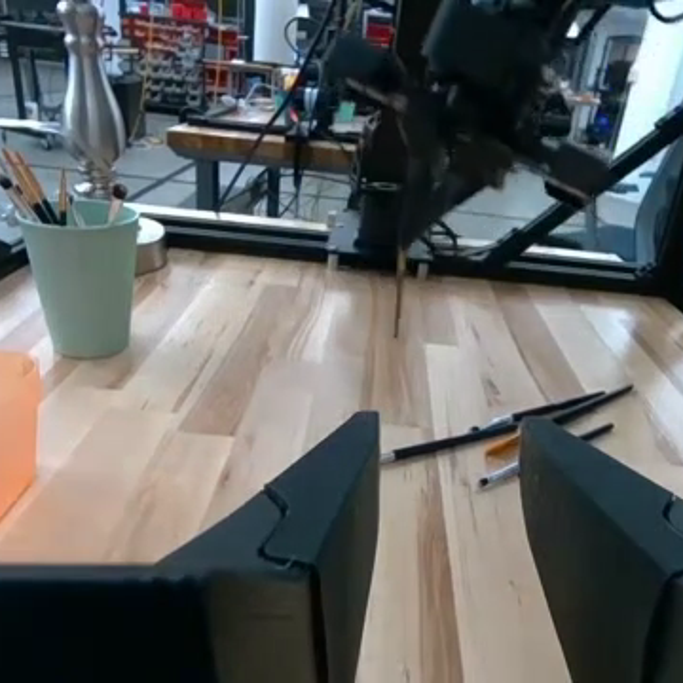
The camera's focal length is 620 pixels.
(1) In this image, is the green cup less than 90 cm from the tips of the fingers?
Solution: yep
